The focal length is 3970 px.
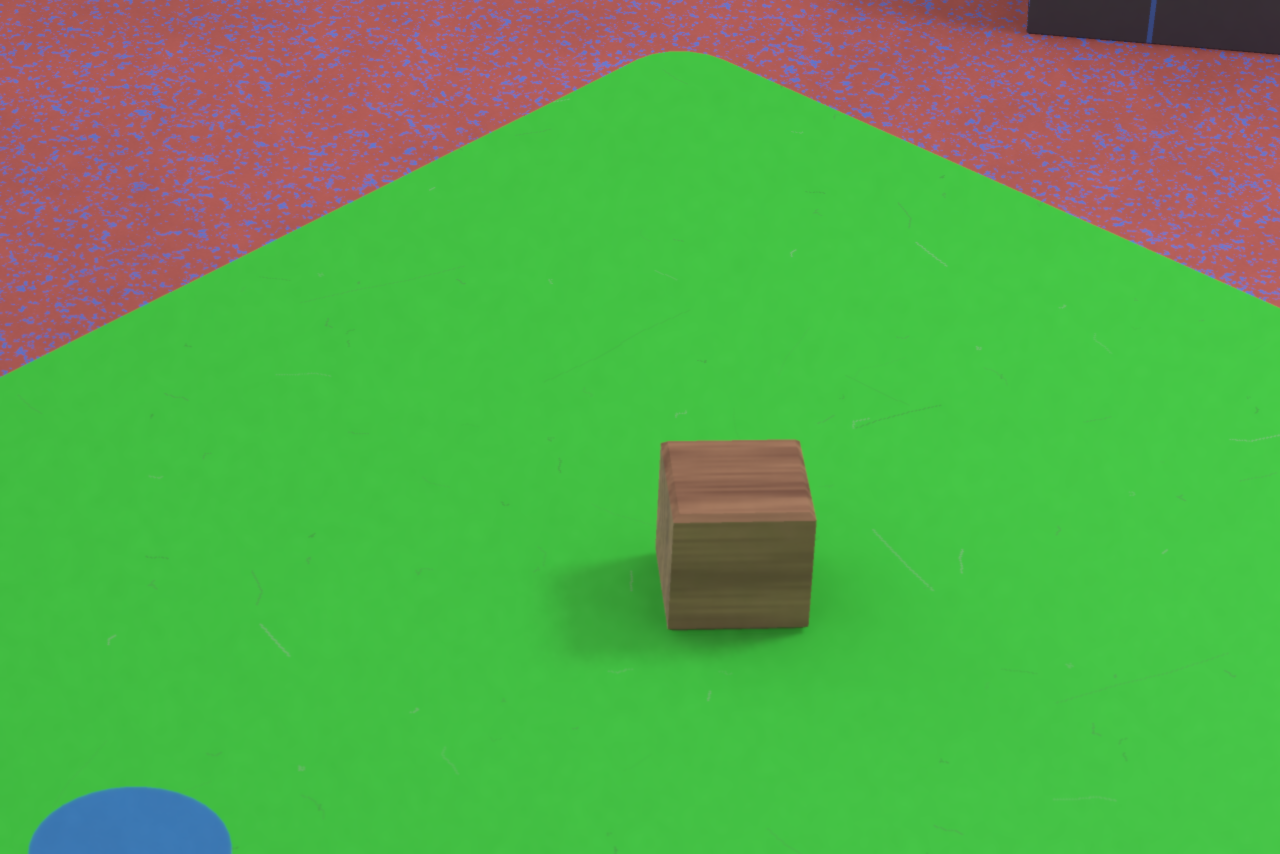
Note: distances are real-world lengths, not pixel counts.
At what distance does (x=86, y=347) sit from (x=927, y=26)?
294 millimetres

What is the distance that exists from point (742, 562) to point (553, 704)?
0.178ft

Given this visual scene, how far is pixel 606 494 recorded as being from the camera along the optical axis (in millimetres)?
948

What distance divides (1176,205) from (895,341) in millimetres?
111

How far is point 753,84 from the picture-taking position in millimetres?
1123

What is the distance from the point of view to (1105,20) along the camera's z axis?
115.2 cm

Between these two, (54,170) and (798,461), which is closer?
(798,461)

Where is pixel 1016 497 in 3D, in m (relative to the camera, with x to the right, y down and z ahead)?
(0.090, 0.017, 0.954)

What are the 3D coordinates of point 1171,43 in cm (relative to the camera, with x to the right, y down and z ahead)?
(15.4, -11.1, 115.3)

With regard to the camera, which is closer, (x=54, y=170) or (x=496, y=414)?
(x=496, y=414)

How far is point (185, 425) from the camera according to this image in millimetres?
966

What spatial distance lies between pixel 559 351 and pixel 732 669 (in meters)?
0.138

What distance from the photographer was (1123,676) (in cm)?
89.6

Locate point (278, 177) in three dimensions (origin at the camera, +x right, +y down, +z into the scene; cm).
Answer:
(-9.7, -6.7, 107.1)

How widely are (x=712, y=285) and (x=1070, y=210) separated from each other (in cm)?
10.8

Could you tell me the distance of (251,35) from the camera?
3.733ft

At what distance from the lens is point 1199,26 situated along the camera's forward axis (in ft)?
3.771

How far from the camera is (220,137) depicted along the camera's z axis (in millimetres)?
1088

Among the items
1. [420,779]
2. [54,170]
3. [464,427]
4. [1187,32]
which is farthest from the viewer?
[1187,32]

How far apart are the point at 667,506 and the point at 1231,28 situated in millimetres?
328

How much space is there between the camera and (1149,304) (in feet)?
3.383

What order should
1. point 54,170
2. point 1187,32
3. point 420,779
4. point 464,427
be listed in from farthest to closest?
point 1187,32 > point 54,170 > point 464,427 > point 420,779
